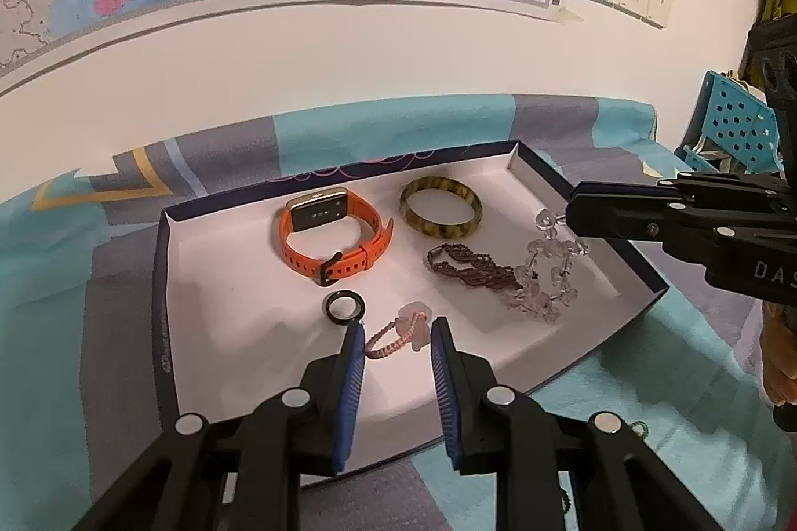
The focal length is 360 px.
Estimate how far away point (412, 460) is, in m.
0.143
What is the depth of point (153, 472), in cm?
4.8
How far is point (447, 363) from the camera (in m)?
0.093
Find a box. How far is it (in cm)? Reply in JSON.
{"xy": [240, 326], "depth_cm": 18.1}
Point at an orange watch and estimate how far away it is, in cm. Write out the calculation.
Location: (327, 206)
Edges: (286, 204), (372, 265)
Apparent span = √((372 − 286)² + (265 − 204)²) = 105 px
Physical span ≈ 6.8 cm
Depth = focal length × physical span / apparent span = 360 × 6.8 / 105 = 23.3 cm
